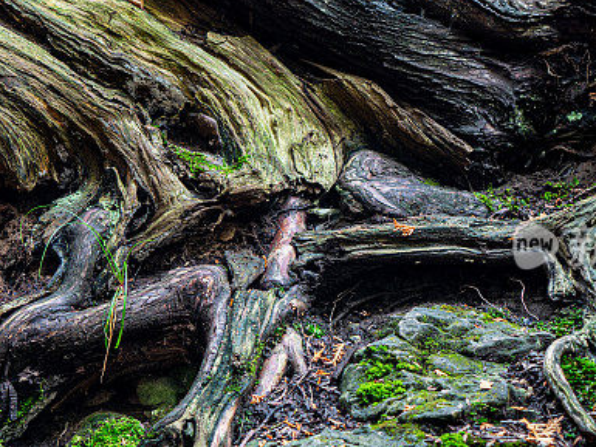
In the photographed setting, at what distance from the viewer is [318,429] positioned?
3.24m

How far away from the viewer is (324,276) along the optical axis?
4351 millimetres

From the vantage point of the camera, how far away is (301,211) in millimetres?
4924

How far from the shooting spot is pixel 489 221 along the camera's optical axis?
14.5 feet

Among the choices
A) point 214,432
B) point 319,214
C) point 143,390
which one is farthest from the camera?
point 319,214

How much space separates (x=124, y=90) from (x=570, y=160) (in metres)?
3.52

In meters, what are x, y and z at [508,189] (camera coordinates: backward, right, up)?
(-5.15, 1.59, 0.25)

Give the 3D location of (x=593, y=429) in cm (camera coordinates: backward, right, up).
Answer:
(-281, 123, -86)

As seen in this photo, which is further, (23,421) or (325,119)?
(325,119)

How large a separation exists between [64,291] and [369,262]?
1991mm

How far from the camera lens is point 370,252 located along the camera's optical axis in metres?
4.34

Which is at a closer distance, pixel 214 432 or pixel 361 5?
pixel 214 432

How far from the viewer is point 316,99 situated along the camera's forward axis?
5767 mm

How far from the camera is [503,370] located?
11.2ft

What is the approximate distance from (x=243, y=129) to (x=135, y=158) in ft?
3.15

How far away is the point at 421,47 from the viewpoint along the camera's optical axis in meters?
5.64

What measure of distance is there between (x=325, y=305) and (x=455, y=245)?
0.92 metres

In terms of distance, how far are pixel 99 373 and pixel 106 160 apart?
5.25 feet

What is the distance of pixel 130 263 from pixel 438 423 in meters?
2.26

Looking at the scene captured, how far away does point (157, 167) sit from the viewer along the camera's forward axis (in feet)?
15.3

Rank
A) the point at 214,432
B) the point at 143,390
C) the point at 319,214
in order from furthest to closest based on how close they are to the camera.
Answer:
the point at 319,214
the point at 143,390
the point at 214,432

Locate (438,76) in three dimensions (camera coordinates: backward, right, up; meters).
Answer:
(-5.57, 1.15, 1.22)

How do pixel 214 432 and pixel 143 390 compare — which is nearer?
pixel 214 432
